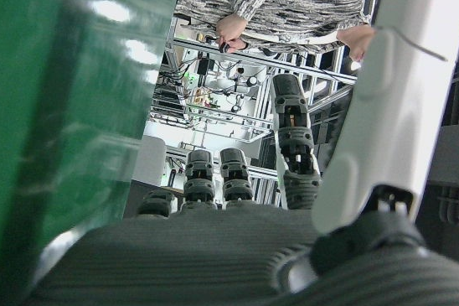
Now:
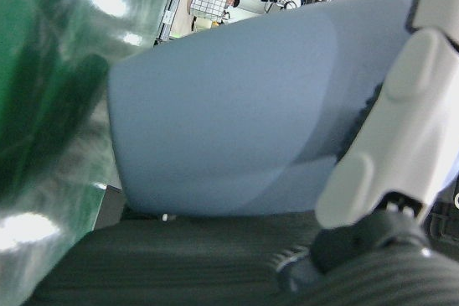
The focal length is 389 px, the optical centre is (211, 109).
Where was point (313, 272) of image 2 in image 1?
on the gripper
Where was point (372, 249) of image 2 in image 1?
on the gripper
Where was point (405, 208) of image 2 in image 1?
on the gripper
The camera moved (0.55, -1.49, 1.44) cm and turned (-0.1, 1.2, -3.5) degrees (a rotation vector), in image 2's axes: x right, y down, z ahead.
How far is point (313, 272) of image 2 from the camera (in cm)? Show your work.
Same point in image 1: it moves with the camera, so can't triangulate
Estimated depth ≈ 7.5 cm
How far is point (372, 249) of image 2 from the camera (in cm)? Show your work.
Same point in image 1: it moves with the camera, so can't triangulate
Estimated depth ≈ 6.6 cm
